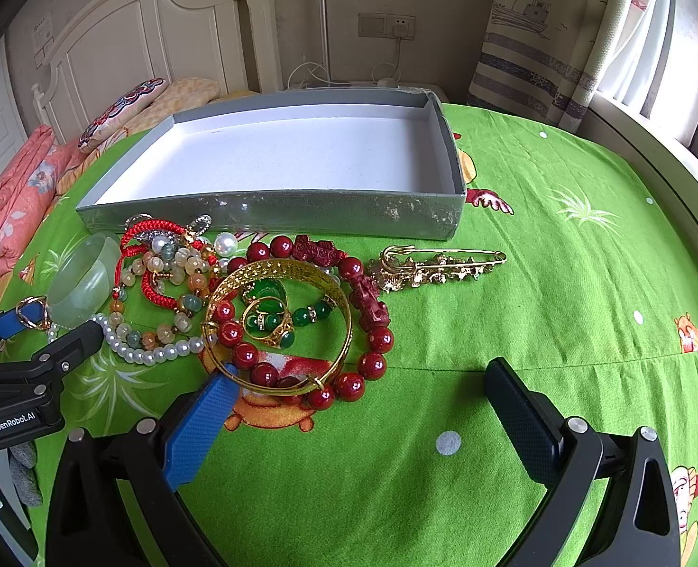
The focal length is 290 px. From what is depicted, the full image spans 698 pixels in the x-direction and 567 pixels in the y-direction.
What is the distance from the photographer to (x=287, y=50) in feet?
2.36

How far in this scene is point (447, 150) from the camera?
0.531 feet

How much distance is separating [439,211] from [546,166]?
16.6 centimetres

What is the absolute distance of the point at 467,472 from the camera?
86 millimetres

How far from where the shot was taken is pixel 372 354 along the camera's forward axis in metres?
0.11

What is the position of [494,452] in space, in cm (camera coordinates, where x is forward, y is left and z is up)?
(8.9, -5.5, -6.6)

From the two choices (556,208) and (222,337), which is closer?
(222,337)

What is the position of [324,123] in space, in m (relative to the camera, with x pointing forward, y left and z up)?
(0.242, 0.024, 0.148)

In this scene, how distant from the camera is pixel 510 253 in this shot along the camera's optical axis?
0.14m

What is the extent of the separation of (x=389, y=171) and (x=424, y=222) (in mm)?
66

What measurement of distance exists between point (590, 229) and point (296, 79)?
3.201ft

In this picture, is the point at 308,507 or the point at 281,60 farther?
the point at 281,60

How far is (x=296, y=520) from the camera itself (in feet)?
0.26

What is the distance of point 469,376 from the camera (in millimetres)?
108

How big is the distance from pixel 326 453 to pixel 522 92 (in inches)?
28.91

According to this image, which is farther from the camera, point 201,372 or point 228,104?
point 228,104

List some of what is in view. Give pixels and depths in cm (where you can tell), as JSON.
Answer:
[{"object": "boat-print curtain", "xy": [537, 41]}, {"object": "shallow grey cardboard box", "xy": [285, 209], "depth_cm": 14.7}, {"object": "wall socket", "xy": [387, 25]}, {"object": "green cartoon-print sheet", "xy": [574, 302], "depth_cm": 12.2}, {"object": "green-stone ring", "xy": [269, 323]}, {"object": "dark red bead bracelet", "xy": [381, 339]}]

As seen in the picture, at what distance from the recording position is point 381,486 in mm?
86
